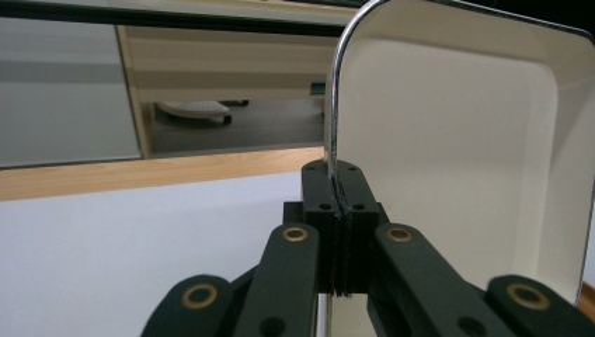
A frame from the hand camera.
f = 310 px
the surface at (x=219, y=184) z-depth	36.1cm
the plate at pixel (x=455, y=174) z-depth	17.6cm
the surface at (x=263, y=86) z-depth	137.1cm
